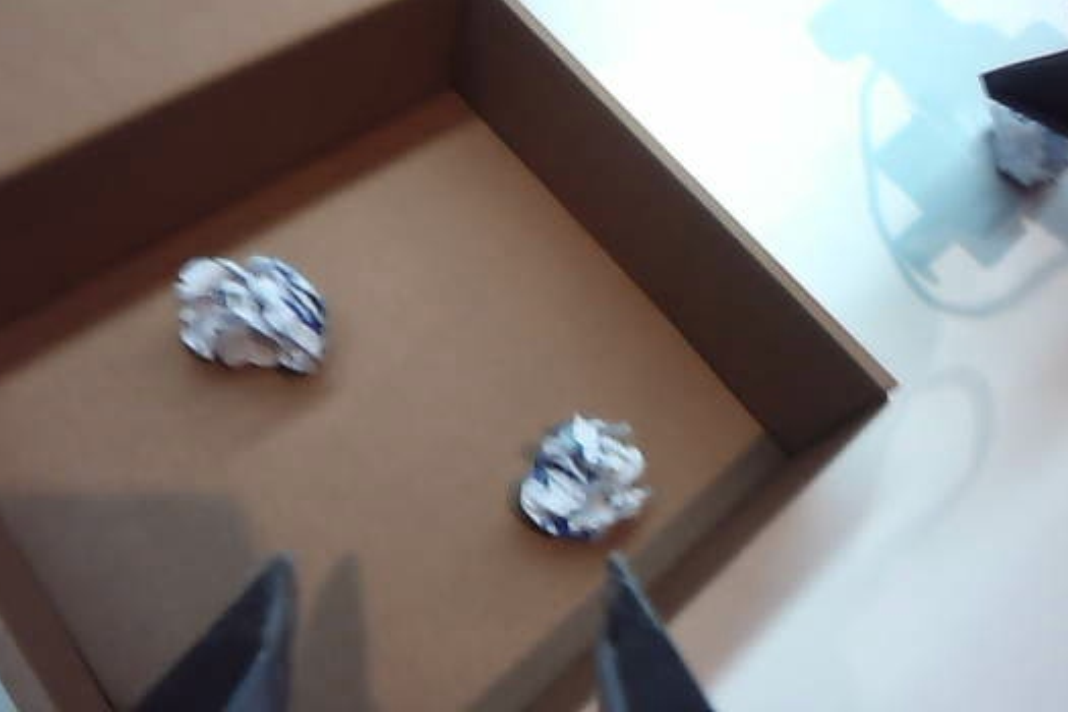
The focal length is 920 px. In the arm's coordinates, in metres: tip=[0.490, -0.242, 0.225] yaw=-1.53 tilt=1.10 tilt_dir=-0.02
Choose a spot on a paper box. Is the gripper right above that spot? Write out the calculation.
Paper box: at (184, 19)
Where the gripper would land: below the image
Error right in the image: about -0.085 m
Error up in the image: about 0.180 m
Image right, in the arm's axes = (cos(yaw), sin(yaw)) = (cos(-1.53), sin(-1.53)) = (0.041, -0.999)
Image up, in the arm's axes = (-sin(yaw), cos(yaw)) = (0.999, 0.041)
Move = error right * image right + error up * image up = -0.085 * (0.041, -0.999) + 0.180 * (0.999, 0.041) = (0.176, 0.092) m
Goal = tip + move = (0.490, -0.242) + (0.176, 0.092) = (0.666, -0.150) m
Distance to move = sqrt(0.176^2 + 0.092^2) = 0.199 m
Lined up (within 0.02 m)? 0.199 >= 0.02, so no
